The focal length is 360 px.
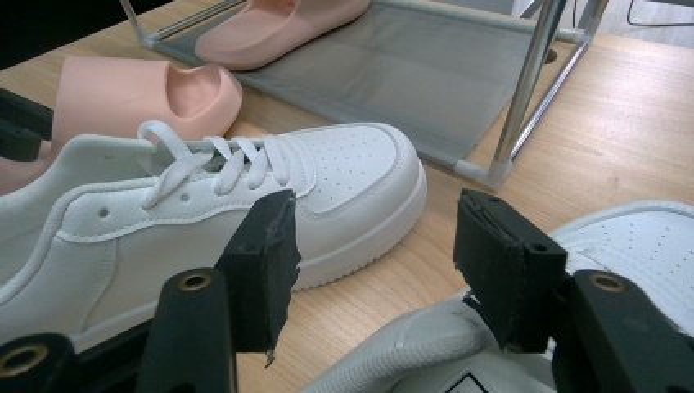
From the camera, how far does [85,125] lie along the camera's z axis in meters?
0.269

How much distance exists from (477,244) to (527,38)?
406 mm

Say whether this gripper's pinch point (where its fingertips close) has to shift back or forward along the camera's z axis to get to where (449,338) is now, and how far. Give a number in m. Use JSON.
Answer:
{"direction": "back", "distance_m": 0.031}

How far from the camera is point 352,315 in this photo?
0.686 feet

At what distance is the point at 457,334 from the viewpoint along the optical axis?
0.082 metres

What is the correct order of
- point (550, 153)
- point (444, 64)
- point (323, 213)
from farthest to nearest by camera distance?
point (444, 64)
point (550, 153)
point (323, 213)

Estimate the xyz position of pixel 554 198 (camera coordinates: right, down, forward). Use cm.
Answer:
(14.9, 0.2, 25.4)

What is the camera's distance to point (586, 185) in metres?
0.260

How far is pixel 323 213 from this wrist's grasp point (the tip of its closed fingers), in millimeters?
82

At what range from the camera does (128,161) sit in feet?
0.593

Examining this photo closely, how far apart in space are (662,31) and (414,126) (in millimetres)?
2053

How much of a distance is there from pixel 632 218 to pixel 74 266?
251mm

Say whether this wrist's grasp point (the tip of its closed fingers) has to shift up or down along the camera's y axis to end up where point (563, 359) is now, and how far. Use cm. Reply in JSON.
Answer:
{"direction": "down", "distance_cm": 2.5}

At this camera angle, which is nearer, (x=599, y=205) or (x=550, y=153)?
(x=599, y=205)

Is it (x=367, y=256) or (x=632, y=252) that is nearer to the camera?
(x=632, y=252)

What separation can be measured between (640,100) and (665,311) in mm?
270

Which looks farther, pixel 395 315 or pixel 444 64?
pixel 444 64

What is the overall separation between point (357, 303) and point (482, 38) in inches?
13.76

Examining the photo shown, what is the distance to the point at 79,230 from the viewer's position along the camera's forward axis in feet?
0.455

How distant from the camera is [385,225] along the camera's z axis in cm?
21.2

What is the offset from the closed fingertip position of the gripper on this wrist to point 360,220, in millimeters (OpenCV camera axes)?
(-1, 7, 89)

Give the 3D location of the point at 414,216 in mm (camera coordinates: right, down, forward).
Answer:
(45, 14, 231)

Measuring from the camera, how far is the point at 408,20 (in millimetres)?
454

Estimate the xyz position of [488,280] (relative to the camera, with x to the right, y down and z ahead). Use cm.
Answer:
(3.3, 2.0, 8.3)

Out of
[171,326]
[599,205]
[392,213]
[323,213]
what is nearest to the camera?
[171,326]

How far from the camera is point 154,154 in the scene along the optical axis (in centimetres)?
18.0

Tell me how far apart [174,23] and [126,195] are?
0.471m
